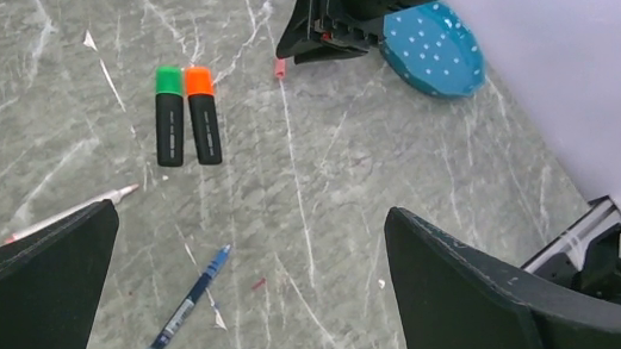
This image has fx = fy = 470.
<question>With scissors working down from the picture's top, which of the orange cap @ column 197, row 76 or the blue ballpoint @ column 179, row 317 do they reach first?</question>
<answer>the orange cap</answer>
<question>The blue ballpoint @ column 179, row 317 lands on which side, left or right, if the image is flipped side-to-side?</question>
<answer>right</answer>
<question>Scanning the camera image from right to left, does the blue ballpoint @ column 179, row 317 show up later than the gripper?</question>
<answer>yes</answer>
